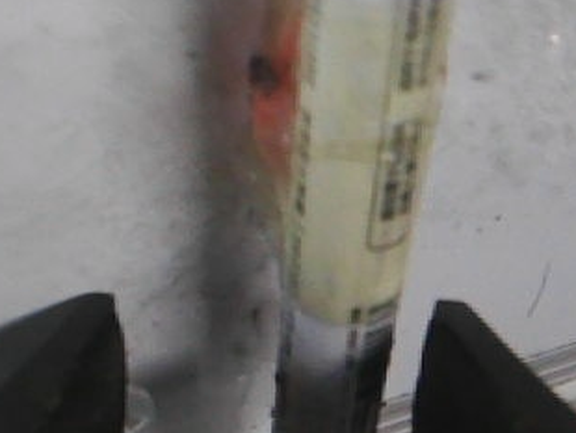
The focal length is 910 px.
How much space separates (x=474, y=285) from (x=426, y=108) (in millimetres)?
80

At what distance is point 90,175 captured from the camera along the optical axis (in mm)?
116

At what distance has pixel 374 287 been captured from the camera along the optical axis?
4.19 inches

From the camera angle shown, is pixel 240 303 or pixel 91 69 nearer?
pixel 91 69

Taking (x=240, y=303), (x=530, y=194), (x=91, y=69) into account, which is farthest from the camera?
(x=530, y=194)

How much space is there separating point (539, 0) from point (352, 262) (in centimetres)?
6.5

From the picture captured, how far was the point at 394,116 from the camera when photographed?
9.3 centimetres

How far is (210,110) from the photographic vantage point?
0.395 ft

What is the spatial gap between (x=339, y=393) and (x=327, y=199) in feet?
0.090

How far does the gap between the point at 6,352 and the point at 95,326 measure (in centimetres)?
2.6

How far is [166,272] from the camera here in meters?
0.131

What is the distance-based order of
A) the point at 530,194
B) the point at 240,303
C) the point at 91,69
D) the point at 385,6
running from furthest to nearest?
the point at 530,194 > the point at 240,303 > the point at 91,69 > the point at 385,6

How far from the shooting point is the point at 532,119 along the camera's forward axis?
0.515 feet

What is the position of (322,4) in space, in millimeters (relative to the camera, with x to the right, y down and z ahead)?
(3, -21, 89)

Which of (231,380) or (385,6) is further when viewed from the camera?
(231,380)

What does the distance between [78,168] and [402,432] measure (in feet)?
0.286

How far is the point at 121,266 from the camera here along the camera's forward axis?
0.126 m

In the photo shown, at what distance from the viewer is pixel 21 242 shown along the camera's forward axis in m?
0.116

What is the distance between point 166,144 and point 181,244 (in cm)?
1.7

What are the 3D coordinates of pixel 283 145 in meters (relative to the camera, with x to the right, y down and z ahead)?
(-0.001, -0.009, 0.118)

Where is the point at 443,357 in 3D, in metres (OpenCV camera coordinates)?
(0.017, 0.015, 0.104)

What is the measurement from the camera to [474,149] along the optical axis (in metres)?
0.153

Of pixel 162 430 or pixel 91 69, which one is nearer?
pixel 91 69
